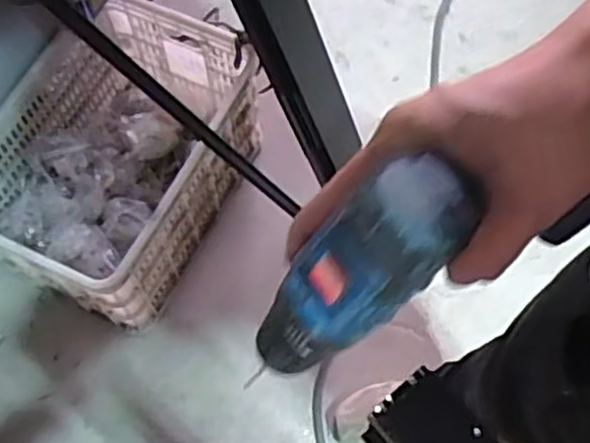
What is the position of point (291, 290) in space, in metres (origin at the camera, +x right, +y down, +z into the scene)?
(-0.002, 0.030, 0.315)

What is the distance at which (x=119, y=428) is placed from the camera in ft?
4.261

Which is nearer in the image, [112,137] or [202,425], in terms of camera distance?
[202,425]

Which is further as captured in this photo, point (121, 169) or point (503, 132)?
point (121, 169)

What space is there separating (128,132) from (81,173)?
0.129m

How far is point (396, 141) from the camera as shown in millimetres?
302

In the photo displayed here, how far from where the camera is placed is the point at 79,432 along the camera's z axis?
1.310 m

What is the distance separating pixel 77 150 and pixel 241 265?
1.282 feet

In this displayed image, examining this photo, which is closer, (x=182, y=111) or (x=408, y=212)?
(x=408, y=212)

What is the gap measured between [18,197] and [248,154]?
46.4 cm

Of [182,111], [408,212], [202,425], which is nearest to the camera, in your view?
[408,212]

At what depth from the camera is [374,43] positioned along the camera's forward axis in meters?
1.653

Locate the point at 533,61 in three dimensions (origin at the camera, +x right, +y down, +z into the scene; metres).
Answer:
(0.098, -0.066, 0.295)

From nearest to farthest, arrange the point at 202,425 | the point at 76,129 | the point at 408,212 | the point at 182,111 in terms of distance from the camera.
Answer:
1. the point at 408,212
2. the point at 182,111
3. the point at 202,425
4. the point at 76,129

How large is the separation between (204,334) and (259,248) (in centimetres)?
20.7

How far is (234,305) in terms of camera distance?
1.409m

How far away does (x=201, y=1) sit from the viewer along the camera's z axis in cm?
173.8

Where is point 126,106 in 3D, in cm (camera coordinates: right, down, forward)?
(-36.3, -24.7, 154.1)

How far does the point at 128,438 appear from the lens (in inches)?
50.76

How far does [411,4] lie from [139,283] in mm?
952

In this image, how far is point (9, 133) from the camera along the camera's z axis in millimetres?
1339

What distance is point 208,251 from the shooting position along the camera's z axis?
1.438 meters

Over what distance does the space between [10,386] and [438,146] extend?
1273 millimetres
